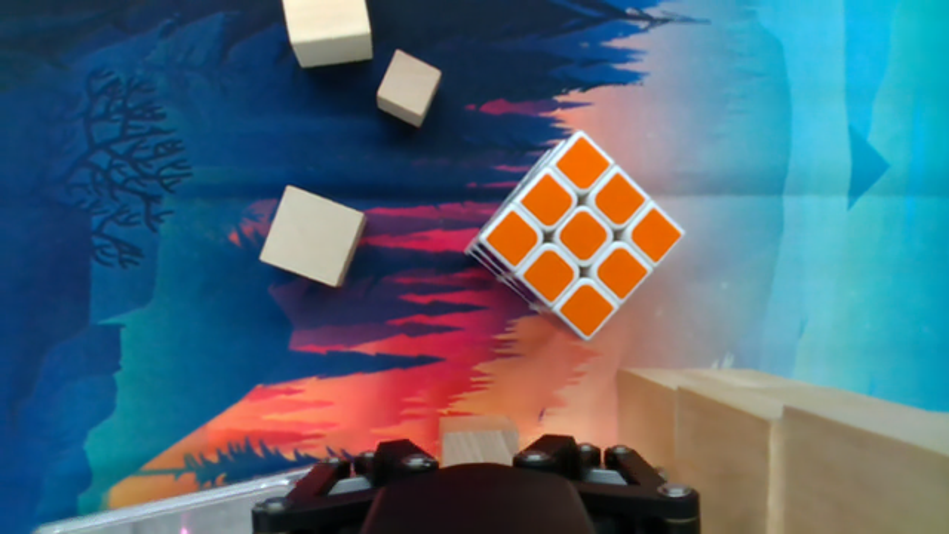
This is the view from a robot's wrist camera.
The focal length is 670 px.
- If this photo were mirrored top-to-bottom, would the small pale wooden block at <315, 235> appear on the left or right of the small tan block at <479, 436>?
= left
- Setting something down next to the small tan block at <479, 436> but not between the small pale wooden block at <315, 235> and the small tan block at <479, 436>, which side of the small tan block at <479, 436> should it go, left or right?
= right
